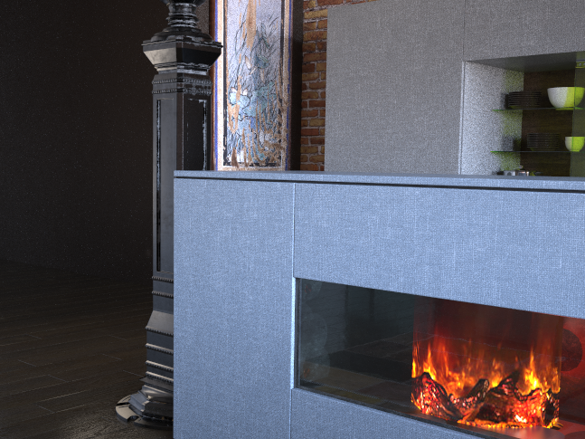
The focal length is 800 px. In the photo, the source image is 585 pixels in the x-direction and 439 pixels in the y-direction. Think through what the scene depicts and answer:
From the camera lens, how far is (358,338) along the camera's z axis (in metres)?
1.98

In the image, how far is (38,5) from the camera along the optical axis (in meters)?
6.33

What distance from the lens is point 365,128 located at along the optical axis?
4762mm

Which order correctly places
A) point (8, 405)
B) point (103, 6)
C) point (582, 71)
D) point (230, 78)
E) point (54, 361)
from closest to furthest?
point (8, 405) → point (54, 361) → point (582, 71) → point (230, 78) → point (103, 6)

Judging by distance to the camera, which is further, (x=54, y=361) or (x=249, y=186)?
(x=54, y=361)

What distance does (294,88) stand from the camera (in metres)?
5.95

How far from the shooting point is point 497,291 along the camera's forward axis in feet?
5.61

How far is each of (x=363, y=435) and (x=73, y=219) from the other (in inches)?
181

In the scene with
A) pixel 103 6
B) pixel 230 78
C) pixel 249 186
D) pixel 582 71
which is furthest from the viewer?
pixel 103 6

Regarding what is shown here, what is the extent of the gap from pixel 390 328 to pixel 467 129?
2687 mm

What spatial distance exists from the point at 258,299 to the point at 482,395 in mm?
682

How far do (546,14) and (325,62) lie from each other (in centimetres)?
211

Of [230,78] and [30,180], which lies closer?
[230,78]

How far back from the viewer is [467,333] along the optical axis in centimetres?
178

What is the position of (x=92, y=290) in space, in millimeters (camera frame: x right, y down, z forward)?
(-1340, 473, 5330)

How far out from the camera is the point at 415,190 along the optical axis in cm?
183

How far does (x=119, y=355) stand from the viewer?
3555mm

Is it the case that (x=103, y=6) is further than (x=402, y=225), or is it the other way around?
(x=103, y=6)

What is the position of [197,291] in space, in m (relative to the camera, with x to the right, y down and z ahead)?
(-0.28, 0.21, 2.35)

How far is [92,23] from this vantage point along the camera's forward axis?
230 inches

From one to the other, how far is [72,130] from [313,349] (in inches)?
176

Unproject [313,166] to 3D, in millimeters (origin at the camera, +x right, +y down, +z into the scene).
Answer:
(153, -394, 5962)

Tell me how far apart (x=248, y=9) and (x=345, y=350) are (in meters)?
3.90
